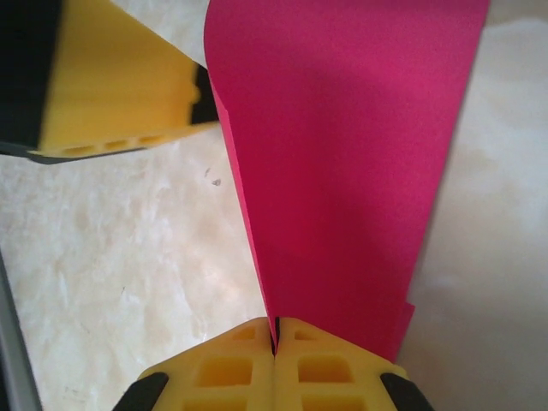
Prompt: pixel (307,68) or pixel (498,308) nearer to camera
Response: Pixel (498,308).

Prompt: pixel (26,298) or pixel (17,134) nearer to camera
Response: Pixel (17,134).

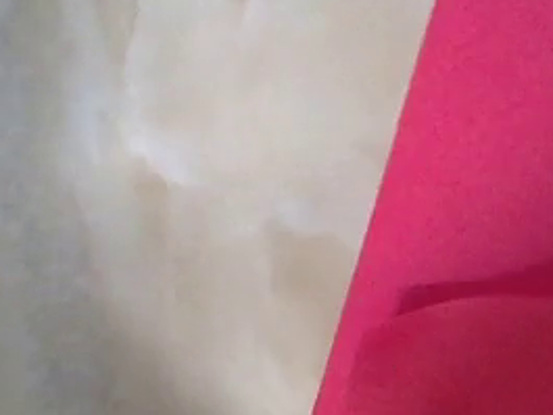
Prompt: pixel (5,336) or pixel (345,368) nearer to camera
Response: Pixel (345,368).

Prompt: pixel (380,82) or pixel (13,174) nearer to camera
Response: Pixel (380,82).

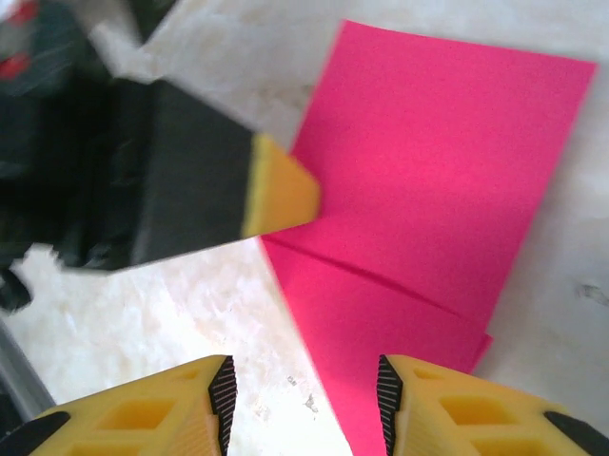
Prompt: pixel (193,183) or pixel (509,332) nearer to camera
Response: Pixel (193,183).

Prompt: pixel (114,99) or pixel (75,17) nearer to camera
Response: Pixel (75,17).

